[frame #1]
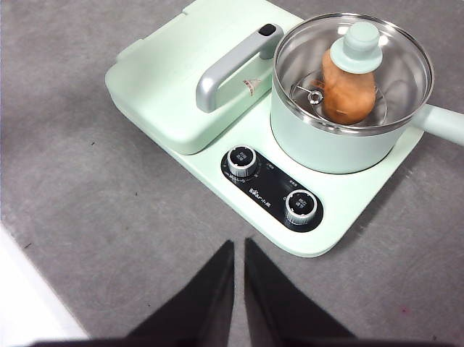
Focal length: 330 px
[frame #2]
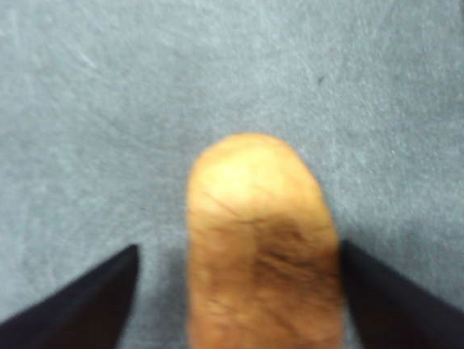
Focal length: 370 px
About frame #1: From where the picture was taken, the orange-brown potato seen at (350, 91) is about 32.6 cm away.
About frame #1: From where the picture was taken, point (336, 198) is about 36.3 cm away.
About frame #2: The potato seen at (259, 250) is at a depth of 11.3 cm.
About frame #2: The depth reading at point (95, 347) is 9.5 cm.
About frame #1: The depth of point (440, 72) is 51.2 cm.
